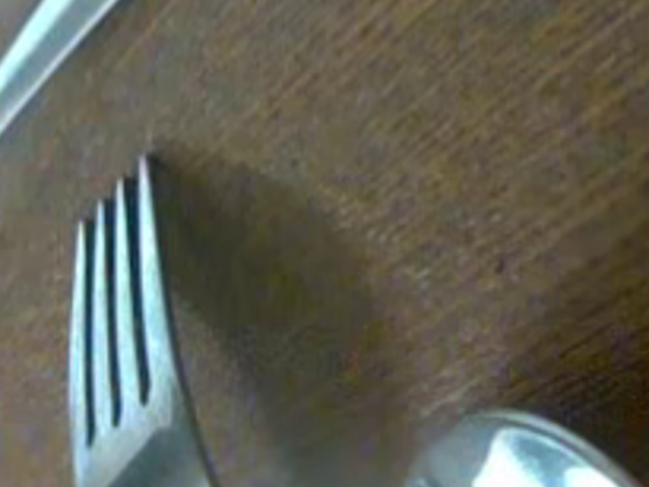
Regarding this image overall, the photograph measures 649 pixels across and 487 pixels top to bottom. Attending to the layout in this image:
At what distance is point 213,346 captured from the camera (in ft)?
0.461

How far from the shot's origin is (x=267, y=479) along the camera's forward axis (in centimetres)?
13.7

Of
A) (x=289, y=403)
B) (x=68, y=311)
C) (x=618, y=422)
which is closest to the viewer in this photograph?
(x=618, y=422)

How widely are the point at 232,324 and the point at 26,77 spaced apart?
50 mm

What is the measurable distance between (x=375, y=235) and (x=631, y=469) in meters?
0.039

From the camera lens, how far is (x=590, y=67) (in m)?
0.098

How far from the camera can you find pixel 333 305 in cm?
12.5

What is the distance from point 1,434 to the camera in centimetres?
17.8

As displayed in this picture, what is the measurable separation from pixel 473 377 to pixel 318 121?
3.5 cm

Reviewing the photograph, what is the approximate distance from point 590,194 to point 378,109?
0.093 ft

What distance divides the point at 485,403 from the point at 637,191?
0.099 ft

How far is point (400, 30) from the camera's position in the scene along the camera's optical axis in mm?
113

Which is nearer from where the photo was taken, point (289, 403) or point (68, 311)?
point (289, 403)

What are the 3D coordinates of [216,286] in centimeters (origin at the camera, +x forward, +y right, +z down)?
(13.9, -1.3, 0.6)

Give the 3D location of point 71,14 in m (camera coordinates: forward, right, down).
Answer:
(0.149, -0.033, -0.031)

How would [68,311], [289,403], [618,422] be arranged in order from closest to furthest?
1. [618,422]
2. [289,403]
3. [68,311]

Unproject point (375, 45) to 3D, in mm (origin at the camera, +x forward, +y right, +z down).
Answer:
(116, 6, -22)

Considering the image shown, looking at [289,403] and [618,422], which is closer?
[618,422]

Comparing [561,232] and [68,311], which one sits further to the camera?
[68,311]

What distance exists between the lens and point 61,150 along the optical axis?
15.8cm

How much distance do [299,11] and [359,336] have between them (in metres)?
0.039

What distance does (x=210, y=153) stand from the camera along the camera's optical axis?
0.448 ft

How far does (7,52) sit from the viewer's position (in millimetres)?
162
